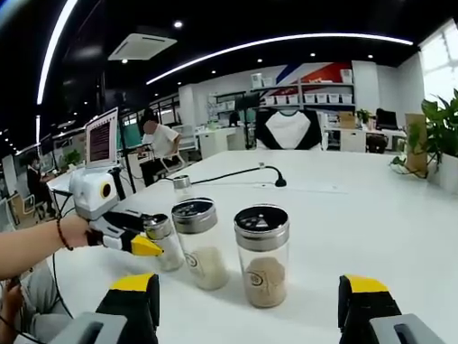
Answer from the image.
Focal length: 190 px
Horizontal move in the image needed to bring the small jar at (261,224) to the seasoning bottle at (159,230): left.
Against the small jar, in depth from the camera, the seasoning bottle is farther.
